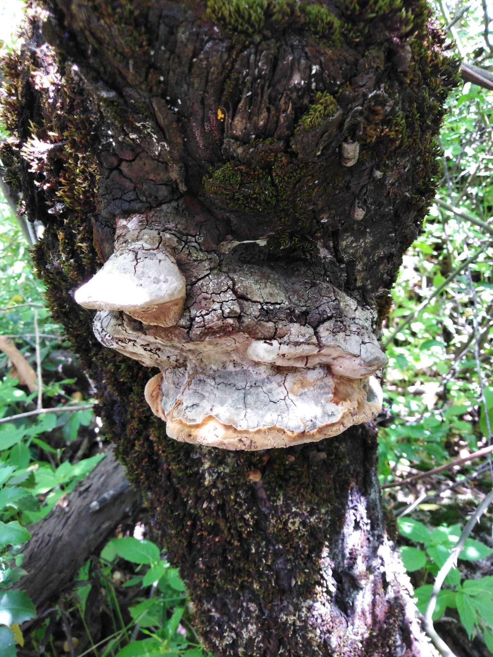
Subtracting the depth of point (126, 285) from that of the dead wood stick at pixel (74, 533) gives 28.1 cm.
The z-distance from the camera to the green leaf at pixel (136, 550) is 47.1 cm.
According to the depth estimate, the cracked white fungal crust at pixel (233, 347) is 31.4 cm from the camera.
